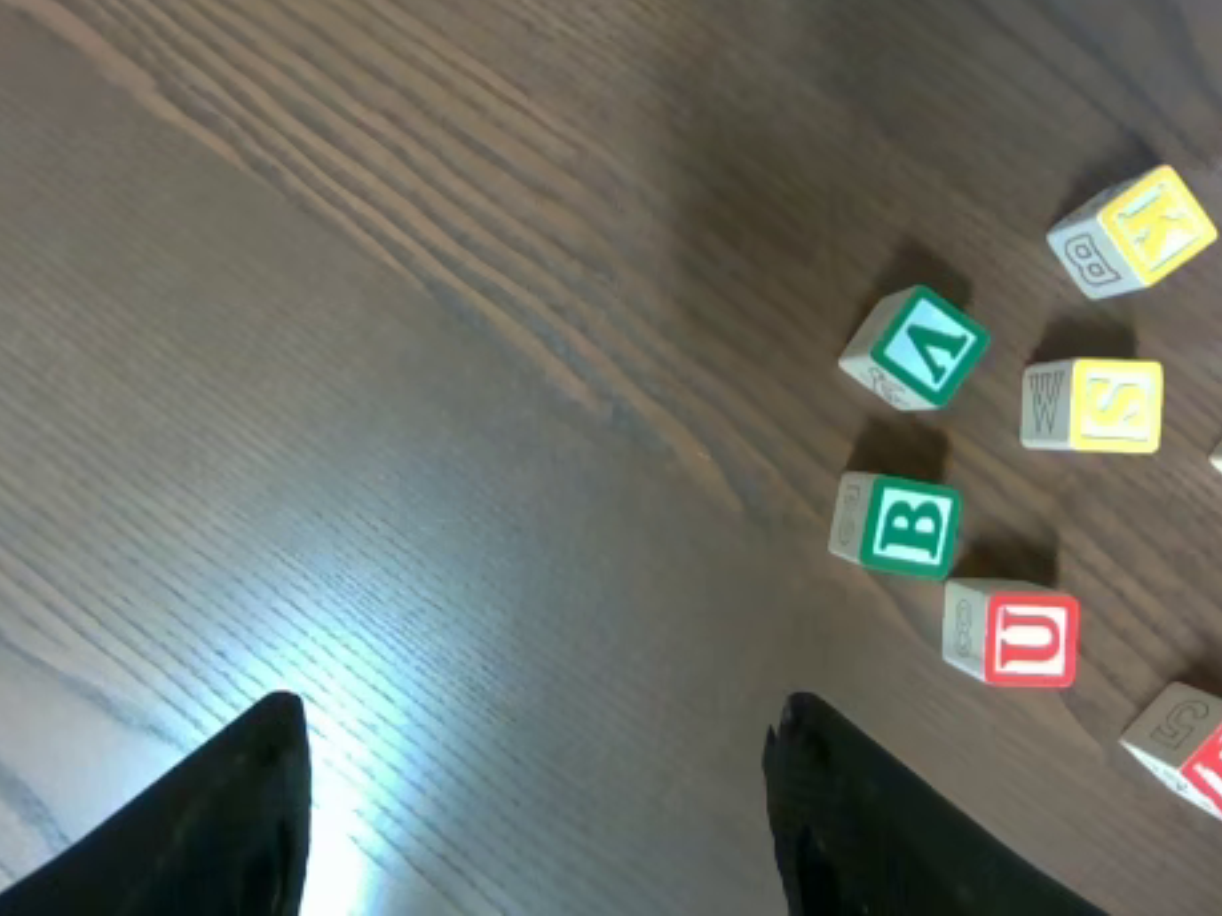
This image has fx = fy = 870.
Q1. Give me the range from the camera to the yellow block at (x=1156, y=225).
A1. about 28 cm

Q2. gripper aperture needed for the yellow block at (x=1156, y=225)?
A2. about 3 cm

